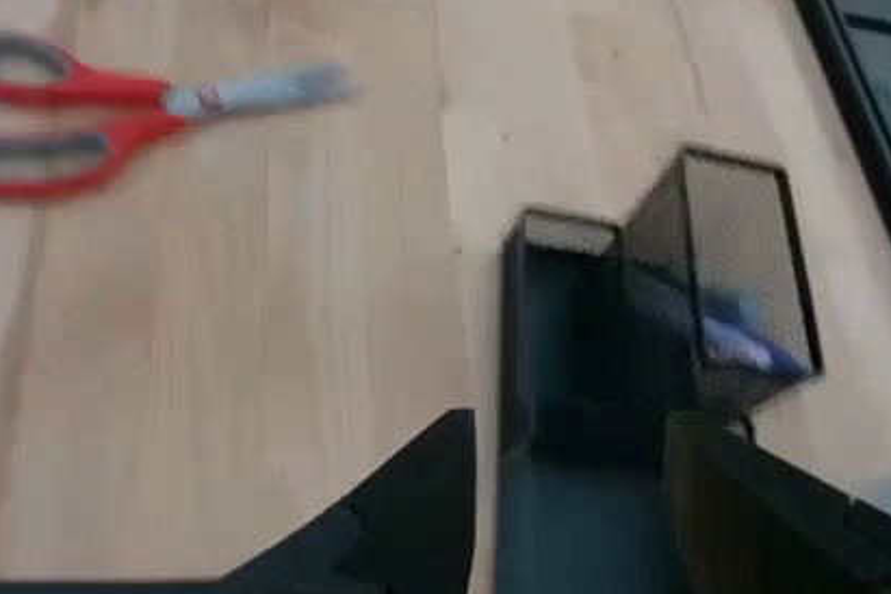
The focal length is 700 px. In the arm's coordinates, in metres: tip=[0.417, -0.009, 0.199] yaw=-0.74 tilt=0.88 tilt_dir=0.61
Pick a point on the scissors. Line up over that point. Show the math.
Scissors: pixel (46, 165)
Spot straight below the gripper: (393, 592)
Offset right in the picture ≈ -0.173 m
Offset up in the picture ≈ 0.173 m
Picture right, in the arm's axes = (cos(yaw), sin(yaw)) = (cos(-0.74), sin(-0.74)) = (0.738, -0.674)
Picture up, in the arm's axes = (-sin(yaw), cos(yaw)) = (0.674, 0.738)
Move = offset right × picture right + offset up × picture up = -0.173 × (0.738, -0.674) + 0.173 × (0.674, 0.738) = (-0.011, 0.244) m
New position = tip + move = (0.417, -0.009) + (-0.011, 0.244) = (0.406, 0.235) m
Length of the move = √((-0.011)² + 0.244²) = 0.244 m
Lined up before the move (within 0.02 m)? 0.244 ≥ 0.02, so no
